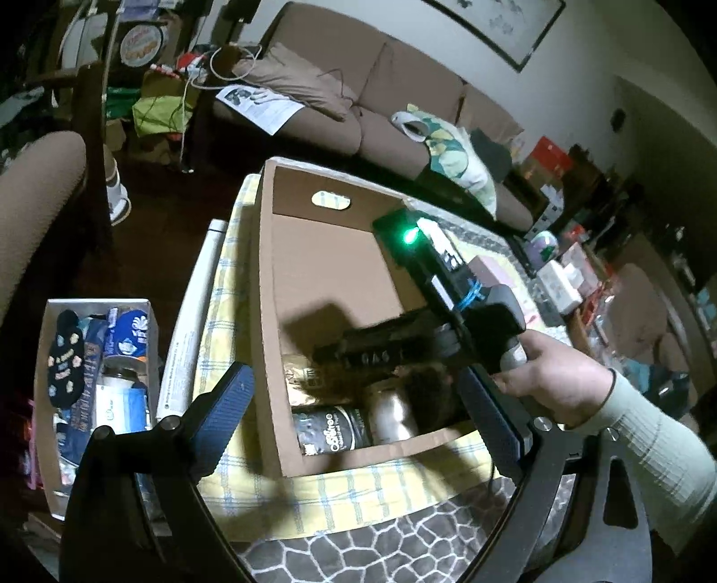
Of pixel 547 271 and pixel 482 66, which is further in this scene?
pixel 482 66

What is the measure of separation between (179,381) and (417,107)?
1728 millimetres

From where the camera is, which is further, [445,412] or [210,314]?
[210,314]

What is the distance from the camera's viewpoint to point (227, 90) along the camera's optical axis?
0.749 meters

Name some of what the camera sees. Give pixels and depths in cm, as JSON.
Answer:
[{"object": "coffee pouch", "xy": [334, 433], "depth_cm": 22.2}, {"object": "cardboard box", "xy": [265, 314], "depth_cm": 20.1}]

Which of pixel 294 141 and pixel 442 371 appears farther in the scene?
pixel 294 141

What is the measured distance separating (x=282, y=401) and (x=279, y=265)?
222 millimetres

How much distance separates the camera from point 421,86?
1302 mm

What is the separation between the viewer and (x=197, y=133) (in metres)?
0.870

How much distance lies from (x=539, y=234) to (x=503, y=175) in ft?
3.220

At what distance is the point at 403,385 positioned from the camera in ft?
0.880

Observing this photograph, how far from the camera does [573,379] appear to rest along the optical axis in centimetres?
15.5

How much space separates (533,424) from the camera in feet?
0.223

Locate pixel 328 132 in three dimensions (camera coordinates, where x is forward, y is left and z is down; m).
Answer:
(0.929, 0.107, -0.594)

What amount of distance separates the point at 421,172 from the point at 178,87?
111.4cm

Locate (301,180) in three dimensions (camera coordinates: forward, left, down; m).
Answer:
(0.371, 0.078, -0.157)

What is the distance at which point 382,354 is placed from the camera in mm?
203

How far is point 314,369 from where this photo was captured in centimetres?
26.0
